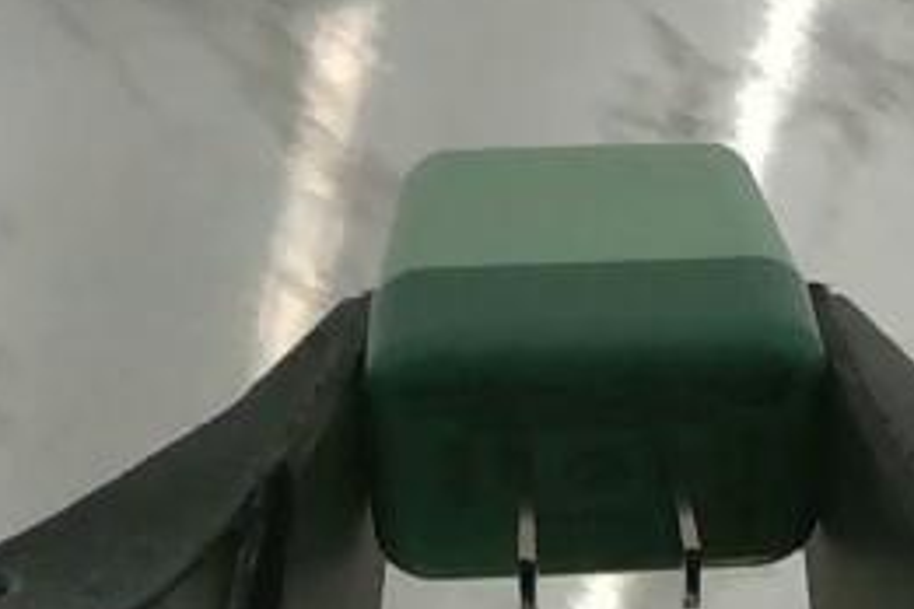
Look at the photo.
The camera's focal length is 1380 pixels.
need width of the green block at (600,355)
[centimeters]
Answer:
3.9 cm
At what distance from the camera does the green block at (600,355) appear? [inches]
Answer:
4.6 in
